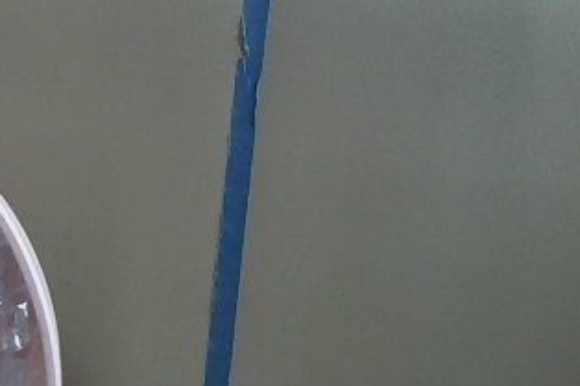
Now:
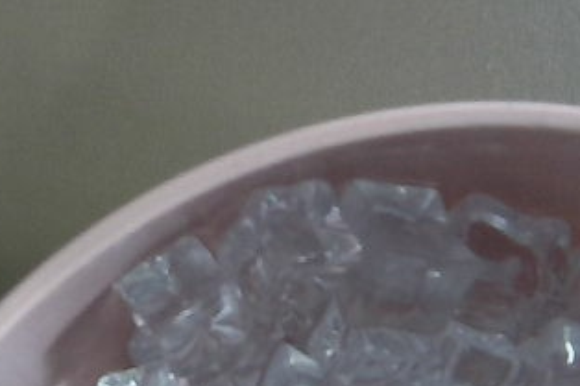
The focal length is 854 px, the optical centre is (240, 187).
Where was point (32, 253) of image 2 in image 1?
out of view
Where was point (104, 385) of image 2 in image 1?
out of view
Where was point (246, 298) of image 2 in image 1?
out of view
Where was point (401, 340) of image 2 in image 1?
out of view
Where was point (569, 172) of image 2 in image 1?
out of view
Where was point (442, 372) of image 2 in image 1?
out of view
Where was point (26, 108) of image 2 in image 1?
out of view
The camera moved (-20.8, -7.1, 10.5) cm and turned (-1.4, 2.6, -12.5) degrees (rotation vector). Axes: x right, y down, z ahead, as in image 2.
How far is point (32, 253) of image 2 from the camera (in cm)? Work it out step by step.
In image 1: out of view, so can't triangulate
Depth ≈ 21.6 cm
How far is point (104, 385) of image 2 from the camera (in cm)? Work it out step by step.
In image 1: out of view, so can't triangulate
Depth ≈ 16.9 cm
